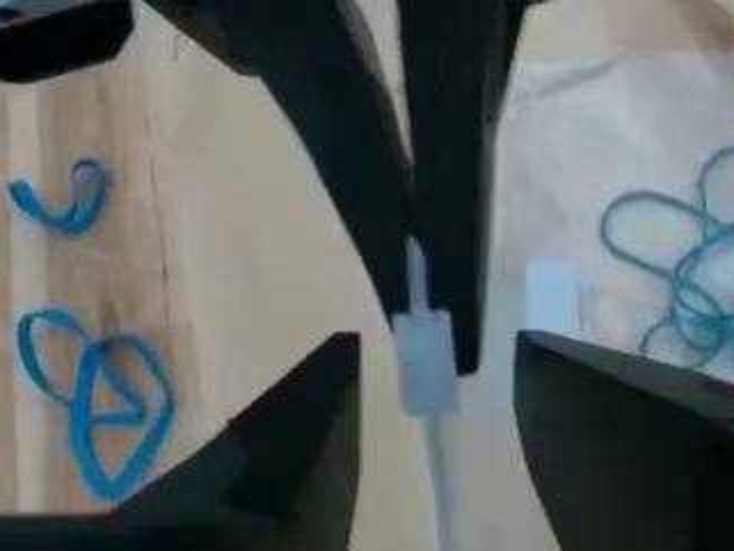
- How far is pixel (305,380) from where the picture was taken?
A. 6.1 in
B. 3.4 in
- B
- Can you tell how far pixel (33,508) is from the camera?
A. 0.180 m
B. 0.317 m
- B
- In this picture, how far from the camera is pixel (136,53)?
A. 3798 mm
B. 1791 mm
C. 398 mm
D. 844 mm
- C
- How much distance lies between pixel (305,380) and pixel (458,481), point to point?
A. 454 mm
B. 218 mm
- B
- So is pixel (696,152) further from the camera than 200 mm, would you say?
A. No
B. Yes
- B
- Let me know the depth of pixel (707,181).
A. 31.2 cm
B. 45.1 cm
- A
